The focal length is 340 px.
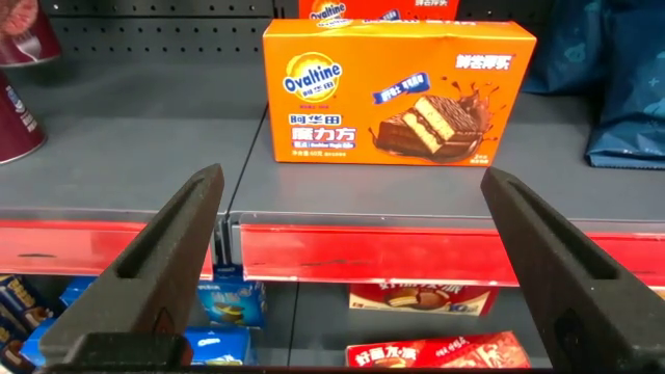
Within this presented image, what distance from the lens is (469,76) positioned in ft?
0.77

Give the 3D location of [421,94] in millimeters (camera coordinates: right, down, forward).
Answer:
(65, -65, 242)

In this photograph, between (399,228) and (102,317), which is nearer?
(102,317)

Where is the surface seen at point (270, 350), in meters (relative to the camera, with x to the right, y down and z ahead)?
(-0.102, 0.286, 0.592)

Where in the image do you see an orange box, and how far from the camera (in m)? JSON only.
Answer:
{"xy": [400, 88], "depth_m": 0.239}

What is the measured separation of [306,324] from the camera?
62.8cm

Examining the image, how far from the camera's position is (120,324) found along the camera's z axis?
0.06 meters

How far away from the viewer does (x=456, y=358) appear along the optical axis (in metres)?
0.47

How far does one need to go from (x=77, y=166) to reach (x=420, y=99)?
27.6 cm

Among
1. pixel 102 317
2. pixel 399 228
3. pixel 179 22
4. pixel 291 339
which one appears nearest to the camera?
pixel 102 317

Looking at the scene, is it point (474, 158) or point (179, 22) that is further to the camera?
point (179, 22)

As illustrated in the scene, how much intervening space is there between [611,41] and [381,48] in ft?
0.91

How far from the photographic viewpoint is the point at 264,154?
0.29 metres

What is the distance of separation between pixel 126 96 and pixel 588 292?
432 mm

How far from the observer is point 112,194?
252 millimetres

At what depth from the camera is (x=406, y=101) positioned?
0.805 feet

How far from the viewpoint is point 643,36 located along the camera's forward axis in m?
0.29

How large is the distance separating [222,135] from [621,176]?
1.126 ft
